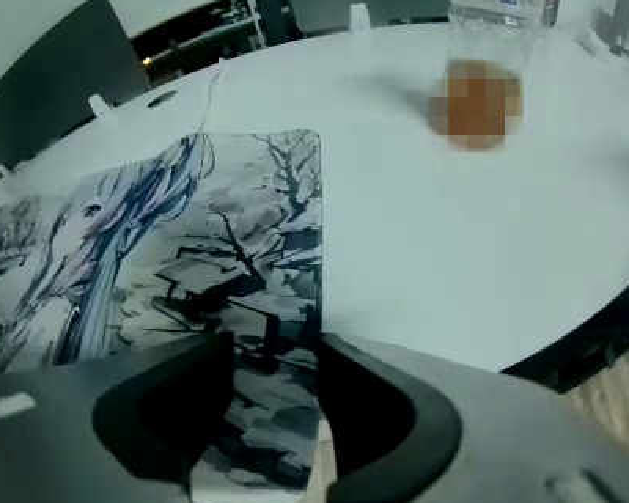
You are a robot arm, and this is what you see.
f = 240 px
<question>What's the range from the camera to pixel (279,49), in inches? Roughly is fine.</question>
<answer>About 15 in.</answer>
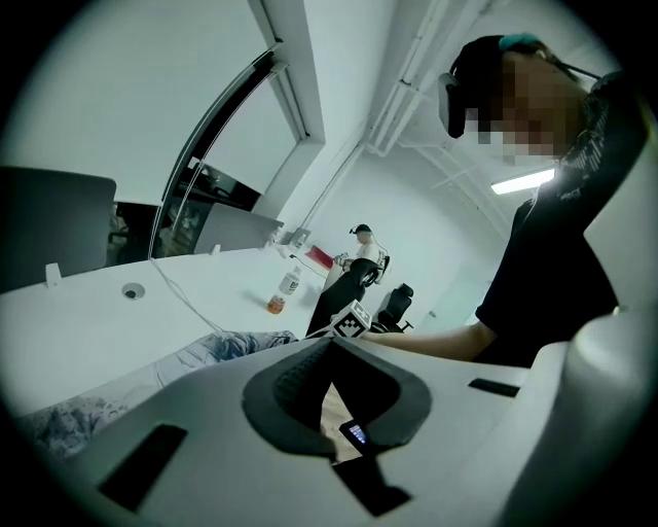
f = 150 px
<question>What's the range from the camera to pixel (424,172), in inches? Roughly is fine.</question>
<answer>About 92 in.</answer>
